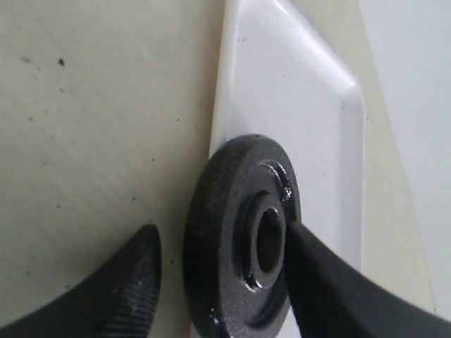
**To approach the white tray at x=296, y=105, should a gripper at the image's centre head left or right in the picture?**
right

**With x growing to the right, is centre_x minus the white tray at x=296, y=105's x less than zero?**
yes

